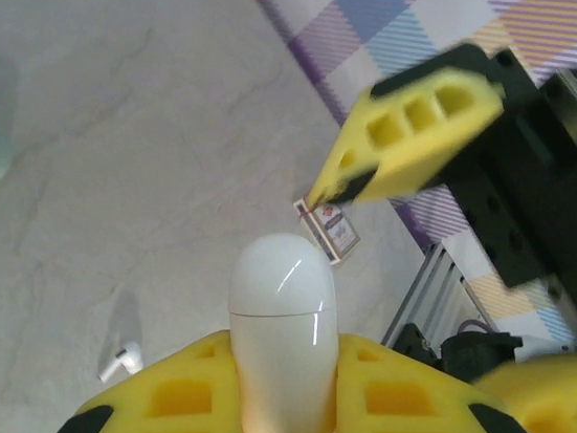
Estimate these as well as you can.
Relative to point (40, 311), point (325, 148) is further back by 31.9 centimetres.
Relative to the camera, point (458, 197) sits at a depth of 17.6 centimetres.
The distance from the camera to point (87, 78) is 37.8 centimetres.
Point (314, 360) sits 7.2 centimetres from the camera.
